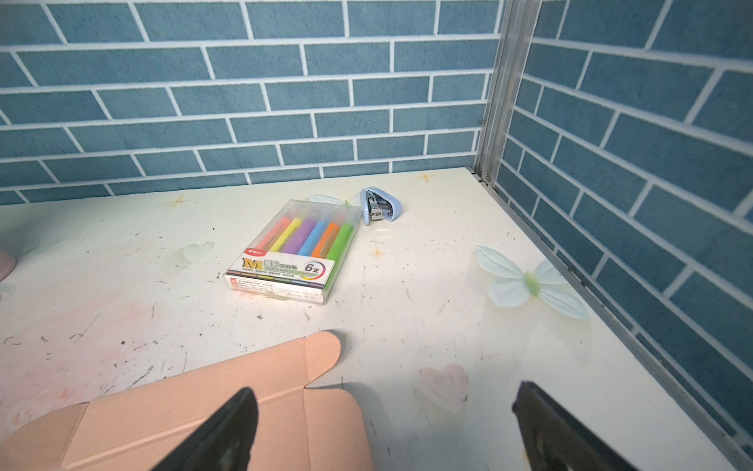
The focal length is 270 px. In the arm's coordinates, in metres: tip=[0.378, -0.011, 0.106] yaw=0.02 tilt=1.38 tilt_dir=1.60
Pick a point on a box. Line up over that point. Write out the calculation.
Box: pixel (288, 265)
Where the gripper would land: below the image
Gap right in the image ≈ -0.092 m
Gap up in the image ≈ 0.152 m
Image right, in the arm's axes = (cos(yaw), sin(yaw)) = (cos(0.02), sin(0.02)) = (1.000, 0.020)
Image up, in the arm's axes = (-sin(yaw), cos(yaw)) = (-0.020, 1.000)
Move = gap right × image right + gap up × image up = -0.092 × (1.000, 0.020) + 0.152 × (-0.020, 1.000) = (-0.095, 0.150) m
New position = tip + move = (0.378, -0.011) + (-0.095, 0.150) = (0.283, 0.139) m
Length of the move = √((-0.095)² + 0.150²) = 0.178 m
Lined up to begin with (within 0.02 m)? 0.178 ≥ 0.02, so no
